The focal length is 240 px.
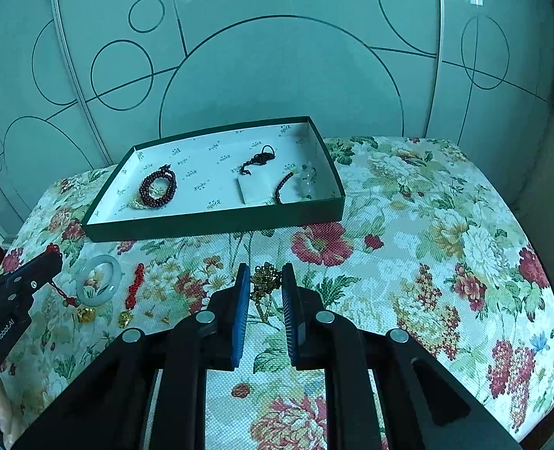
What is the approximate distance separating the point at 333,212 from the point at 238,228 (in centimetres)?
10.3

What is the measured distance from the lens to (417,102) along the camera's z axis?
1.232 feet

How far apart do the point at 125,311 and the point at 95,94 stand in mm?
435

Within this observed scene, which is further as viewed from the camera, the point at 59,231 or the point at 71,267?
the point at 59,231

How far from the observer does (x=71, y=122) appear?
1.197ft

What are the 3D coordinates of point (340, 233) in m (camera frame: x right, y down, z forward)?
(0.067, 0.010, 0.249)

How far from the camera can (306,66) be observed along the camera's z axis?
0.34 m

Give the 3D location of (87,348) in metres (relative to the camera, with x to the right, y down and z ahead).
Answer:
(-0.193, 0.133, 0.166)

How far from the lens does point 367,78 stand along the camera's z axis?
0.35 m

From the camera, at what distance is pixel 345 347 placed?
2.58 inches

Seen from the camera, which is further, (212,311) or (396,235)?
(396,235)

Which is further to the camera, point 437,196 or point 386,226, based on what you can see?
point 437,196

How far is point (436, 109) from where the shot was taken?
0.38 metres

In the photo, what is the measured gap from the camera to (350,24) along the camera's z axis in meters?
0.28

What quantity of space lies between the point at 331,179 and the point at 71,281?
361mm

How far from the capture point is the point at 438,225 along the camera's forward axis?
0.24m

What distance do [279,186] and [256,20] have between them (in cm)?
27.6
